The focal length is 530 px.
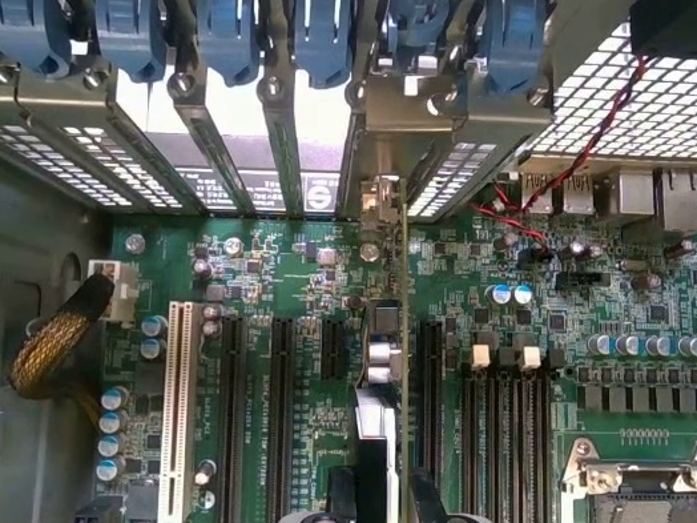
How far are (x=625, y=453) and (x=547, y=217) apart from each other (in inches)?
4.22

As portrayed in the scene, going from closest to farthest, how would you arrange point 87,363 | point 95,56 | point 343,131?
point 95,56 → point 343,131 → point 87,363

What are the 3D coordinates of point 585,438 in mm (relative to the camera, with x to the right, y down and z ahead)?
(102, 76, 222)

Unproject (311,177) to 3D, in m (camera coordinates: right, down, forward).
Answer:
(-0.012, -0.028, 0.177)

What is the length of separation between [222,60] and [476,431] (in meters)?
0.176

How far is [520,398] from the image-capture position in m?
0.221

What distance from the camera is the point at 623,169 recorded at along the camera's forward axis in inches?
8.32

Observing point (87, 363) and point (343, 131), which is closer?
point (343, 131)

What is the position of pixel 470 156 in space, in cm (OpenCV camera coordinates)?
(3.4, -2.9, 14.7)

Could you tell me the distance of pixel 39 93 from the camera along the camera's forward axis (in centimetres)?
11.7

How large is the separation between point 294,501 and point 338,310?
0.265ft

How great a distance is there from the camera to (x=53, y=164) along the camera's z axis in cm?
15.8

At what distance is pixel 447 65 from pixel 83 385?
175mm

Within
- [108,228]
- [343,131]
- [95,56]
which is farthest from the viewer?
[108,228]

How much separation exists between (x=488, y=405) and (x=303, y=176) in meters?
0.124

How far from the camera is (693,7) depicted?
9.1cm

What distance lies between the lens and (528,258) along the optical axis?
8.74 inches

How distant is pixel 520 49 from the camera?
111 mm

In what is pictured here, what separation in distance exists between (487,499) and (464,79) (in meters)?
0.172

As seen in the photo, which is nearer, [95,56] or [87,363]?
[95,56]

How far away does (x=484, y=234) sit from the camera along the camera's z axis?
0.768 ft

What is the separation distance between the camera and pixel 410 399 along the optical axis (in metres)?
0.221

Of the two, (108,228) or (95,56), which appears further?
(108,228)
